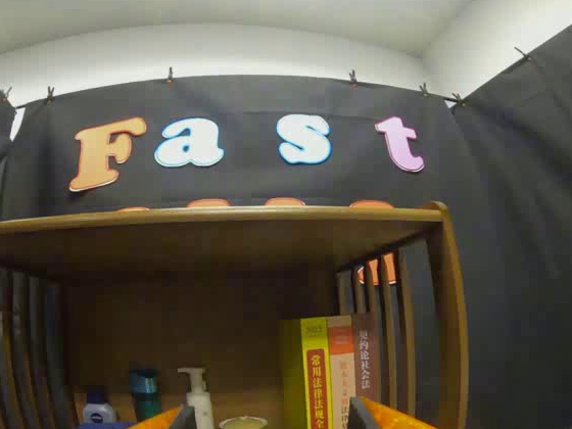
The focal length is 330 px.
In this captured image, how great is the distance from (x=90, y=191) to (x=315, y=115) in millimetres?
900

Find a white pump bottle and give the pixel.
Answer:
[198, 404]

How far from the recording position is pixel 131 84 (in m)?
1.274

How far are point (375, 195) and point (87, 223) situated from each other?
1.037 metres

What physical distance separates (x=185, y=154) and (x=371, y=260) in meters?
0.869

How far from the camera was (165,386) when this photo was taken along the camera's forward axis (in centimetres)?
53.0

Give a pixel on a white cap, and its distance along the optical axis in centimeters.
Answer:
(99, 404), 45.1 centimeters

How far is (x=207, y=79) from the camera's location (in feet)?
4.365

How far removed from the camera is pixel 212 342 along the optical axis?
0.590 m

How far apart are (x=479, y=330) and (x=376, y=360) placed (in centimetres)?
74.1

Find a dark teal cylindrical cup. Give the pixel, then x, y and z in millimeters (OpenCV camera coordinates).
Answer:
(145, 393), at (-254, 359, 479)

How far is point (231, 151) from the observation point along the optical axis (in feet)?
3.921

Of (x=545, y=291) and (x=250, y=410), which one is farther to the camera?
(x=545, y=291)

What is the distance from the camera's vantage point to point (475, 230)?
44.52 inches

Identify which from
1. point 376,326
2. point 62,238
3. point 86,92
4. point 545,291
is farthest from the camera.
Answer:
point 86,92

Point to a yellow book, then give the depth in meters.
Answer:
(311, 390), 0.431 meters

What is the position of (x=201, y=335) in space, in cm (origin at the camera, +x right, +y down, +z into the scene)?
(-16.4, 26.4, 59.1)

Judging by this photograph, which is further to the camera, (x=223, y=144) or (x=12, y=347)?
(x=223, y=144)

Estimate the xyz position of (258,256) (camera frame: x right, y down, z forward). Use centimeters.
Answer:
(-3.9, 6.9, 47.7)

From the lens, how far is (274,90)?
4.353 ft

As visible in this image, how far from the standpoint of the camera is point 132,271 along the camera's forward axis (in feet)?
1.658
